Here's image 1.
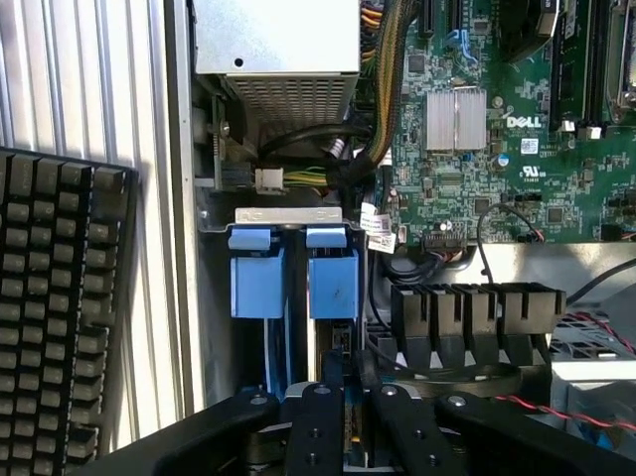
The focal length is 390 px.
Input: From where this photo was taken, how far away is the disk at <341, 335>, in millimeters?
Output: 174 millimetres.
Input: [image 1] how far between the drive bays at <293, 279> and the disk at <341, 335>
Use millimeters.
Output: 36 millimetres.
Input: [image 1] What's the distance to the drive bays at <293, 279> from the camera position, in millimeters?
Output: 189 millimetres.
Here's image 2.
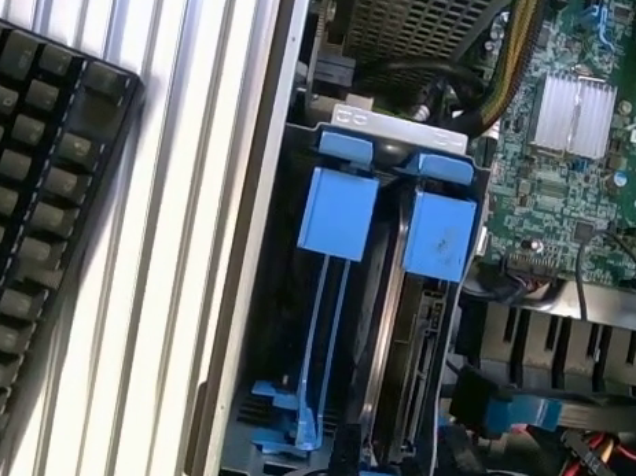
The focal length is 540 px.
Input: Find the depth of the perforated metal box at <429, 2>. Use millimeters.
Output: 200 millimetres.
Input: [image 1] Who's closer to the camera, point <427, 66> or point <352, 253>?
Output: Point <352, 253>.
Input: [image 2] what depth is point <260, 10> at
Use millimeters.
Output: 338 millimetres.
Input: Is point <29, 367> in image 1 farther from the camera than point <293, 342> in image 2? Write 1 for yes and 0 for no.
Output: 1
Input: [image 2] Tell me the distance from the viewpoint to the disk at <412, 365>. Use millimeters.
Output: 177 millimetres.
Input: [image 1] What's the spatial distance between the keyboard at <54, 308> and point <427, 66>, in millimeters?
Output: 333 millimetres.
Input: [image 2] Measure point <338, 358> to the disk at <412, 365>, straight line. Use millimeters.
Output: 44 millimetres.
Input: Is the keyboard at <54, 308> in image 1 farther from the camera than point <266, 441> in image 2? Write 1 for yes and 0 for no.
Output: 1
